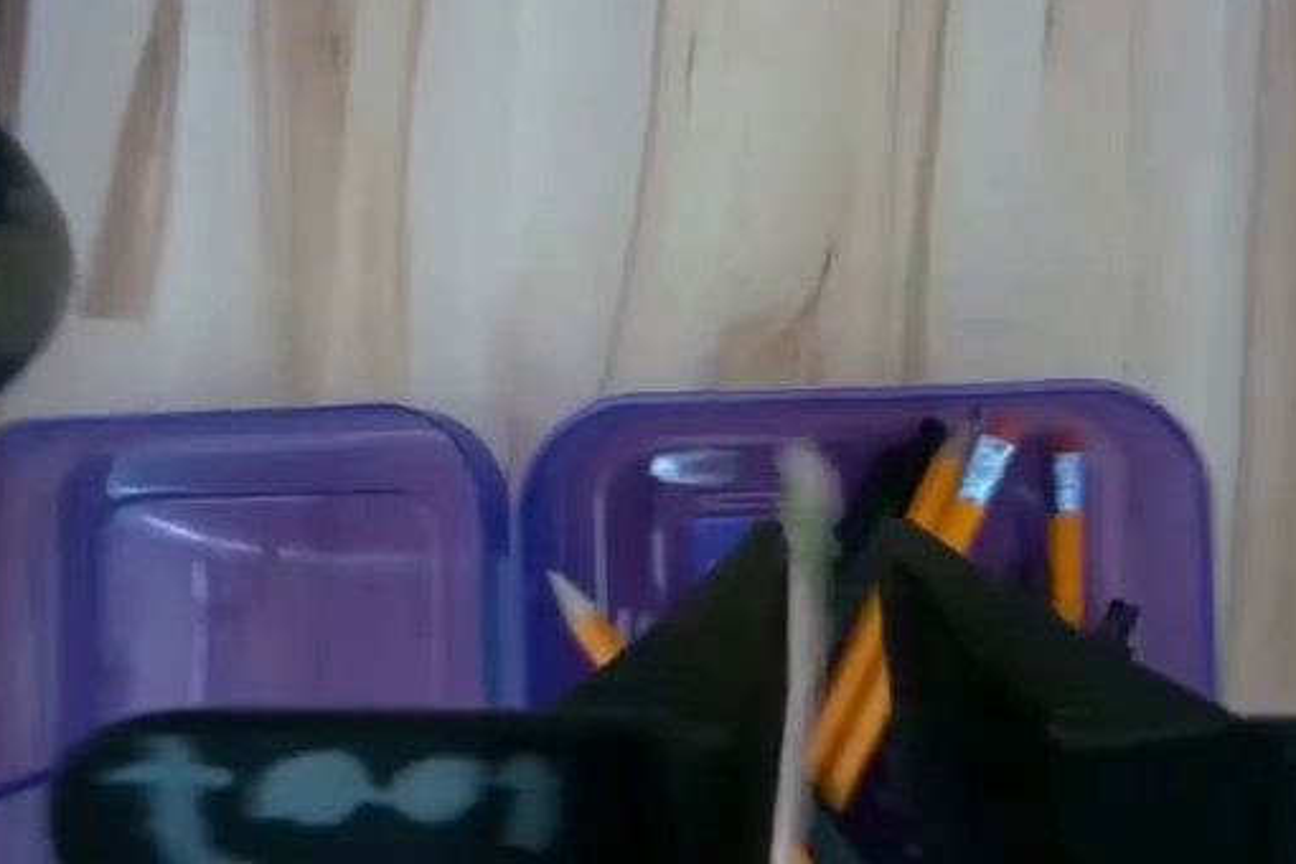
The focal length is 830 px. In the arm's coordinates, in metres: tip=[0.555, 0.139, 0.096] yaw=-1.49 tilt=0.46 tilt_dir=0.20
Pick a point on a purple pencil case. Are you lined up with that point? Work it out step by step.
Purple pencil case: pixel (247, 557)
Going straight down, the gripper lands at: (833, 537)
Offset right in the picture: about -0.145 m
Offset up in the picture: about -0.005 m
Picture right, in the arm's axes = (cos(yaw), sin(yaw)) = (cos(-1.49), sin(-1.49)) = (0.081, -0.997)
Picture up, in the arm's axes = (-sin(yaw), cos(yaw)) = (0.997, 0.081)
Move = offset right * picture right + offset up * picture up = -0.145 * (0.081, -0.997) + (-0.005) * (0.997, 0.081) = (-0.017, 0.144) m
Target = tip + move = (0.555, 0.139) + (-0.017, 0.144) = (0.538, 0.283) m
Length of the move = sqrt((-0.017)^2 + 0.144^2) = 0.145 m
Lined up (within 0.02 m)? 0.145 >= 0.02, so no
